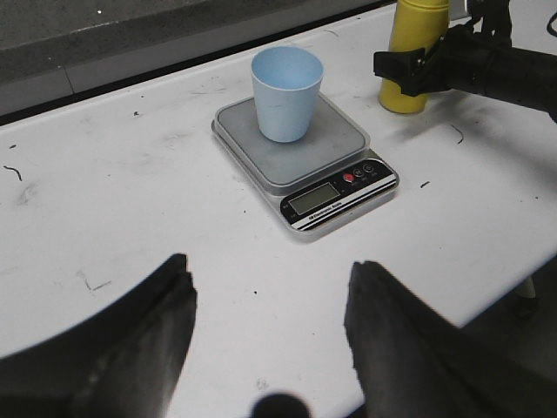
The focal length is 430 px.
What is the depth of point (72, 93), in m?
0.568
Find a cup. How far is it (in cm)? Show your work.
Position in the image: (287, 73)
Edges: (287, 46), (287, 142)
Size in the image = 142 − 46 = 96 px
Real size ≈ 10.1 cm
Depth = focal length × real size ÷ size in the image = 430 × 10.1 ÷ 96 = 45.2 cm
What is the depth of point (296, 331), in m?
0.377
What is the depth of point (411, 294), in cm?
9.5
